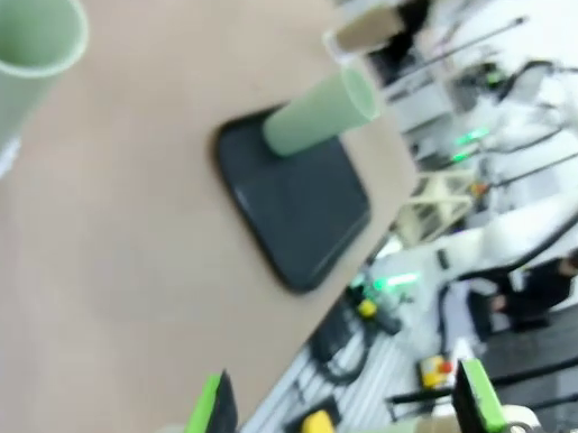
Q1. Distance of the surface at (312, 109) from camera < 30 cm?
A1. no

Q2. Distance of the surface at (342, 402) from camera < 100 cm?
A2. yes

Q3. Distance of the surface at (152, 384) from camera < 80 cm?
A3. yes

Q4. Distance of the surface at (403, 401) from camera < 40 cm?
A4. no

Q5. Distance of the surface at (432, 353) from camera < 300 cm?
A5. yes

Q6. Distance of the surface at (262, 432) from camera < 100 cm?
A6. yes

